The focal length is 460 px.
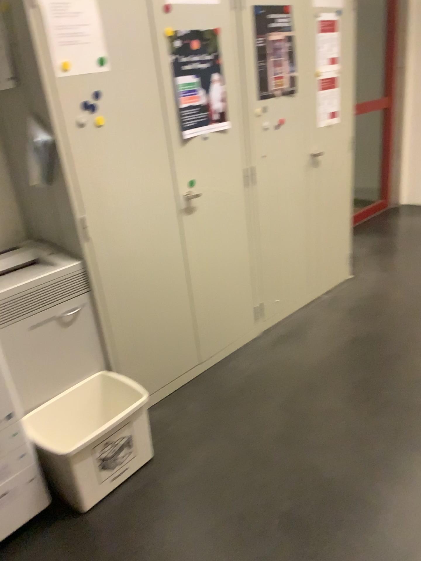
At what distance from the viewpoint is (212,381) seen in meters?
2.38

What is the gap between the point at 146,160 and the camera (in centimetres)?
195

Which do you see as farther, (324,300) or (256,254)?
(324,300)

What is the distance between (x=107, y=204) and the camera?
1863 mm

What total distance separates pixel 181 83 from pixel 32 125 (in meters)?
0.66

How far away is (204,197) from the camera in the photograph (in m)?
2.23

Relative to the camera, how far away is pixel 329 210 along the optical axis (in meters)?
3.06

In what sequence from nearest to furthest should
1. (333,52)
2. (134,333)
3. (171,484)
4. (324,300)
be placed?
(171,484) → (134,333) → (333,52) → (324,300)

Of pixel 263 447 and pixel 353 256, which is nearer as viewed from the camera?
pixel 263 447

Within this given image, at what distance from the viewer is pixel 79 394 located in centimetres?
195

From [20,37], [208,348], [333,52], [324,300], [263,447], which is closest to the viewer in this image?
[20,37]

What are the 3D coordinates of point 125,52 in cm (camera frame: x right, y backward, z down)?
(-32, -177, -85)

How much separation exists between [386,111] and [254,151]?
2772 millimetres

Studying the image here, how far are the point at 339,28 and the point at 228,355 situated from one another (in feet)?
6.64

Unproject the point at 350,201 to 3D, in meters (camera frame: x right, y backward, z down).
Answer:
(1.31, -4.29, -0.67)

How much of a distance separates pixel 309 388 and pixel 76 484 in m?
1.14

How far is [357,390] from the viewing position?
219cm

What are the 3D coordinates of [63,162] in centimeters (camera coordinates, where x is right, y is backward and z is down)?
(-54, -171, -41)

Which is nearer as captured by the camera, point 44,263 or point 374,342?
point 44,263

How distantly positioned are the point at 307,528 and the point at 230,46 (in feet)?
6.58

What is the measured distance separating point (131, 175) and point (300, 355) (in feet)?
4.34

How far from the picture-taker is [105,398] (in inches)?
79.1

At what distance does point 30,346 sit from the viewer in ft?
5.79
